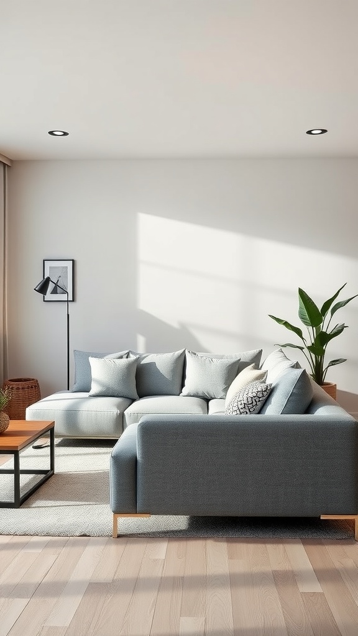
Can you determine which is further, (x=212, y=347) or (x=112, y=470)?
(x=212, y=347)

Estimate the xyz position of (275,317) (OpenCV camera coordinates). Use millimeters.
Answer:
(926, -3, 5715)

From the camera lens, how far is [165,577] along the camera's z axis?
105 inches

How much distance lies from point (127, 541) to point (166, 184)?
3.92m

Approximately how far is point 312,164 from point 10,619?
501 cm

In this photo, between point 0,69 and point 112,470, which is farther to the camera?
point 0,69

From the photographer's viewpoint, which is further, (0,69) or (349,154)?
(349,154)

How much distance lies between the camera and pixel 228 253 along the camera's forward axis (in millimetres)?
6082

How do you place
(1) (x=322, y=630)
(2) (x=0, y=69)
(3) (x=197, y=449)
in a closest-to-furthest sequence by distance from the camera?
1. (1) (x=322, y=630)
2. (3) (x=197, y=449)
3. (2) (x=0, y=69)

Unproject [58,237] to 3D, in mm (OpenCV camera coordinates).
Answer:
(-1251, -833, 6172)

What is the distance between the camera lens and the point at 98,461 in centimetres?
454

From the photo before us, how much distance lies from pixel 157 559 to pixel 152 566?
0.09 metres

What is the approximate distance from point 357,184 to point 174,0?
3640 millimetres

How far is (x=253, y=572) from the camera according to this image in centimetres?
270

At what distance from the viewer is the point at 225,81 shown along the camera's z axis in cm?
388

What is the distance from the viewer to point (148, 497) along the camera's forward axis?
3100 millimetres

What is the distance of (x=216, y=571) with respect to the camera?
8.89 feet

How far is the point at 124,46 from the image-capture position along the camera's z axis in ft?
10.9

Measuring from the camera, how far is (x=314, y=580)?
8.56 feet

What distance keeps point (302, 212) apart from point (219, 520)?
3.61 metres

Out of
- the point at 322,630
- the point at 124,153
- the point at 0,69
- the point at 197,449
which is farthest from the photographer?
the point at 124,153

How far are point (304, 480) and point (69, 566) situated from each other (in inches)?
48.5

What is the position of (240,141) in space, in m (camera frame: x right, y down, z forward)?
(0.56, -1.59, 5.38)
